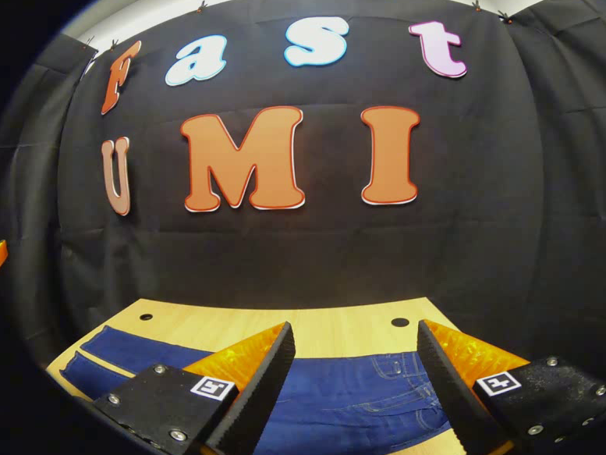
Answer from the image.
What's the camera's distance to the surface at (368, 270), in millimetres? 727
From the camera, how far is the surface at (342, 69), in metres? 0.597
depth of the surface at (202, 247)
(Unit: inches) 29.0
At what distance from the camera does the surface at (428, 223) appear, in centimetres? 68.0
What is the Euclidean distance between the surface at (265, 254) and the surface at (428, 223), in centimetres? 49.9
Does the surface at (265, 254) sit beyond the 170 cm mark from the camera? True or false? False
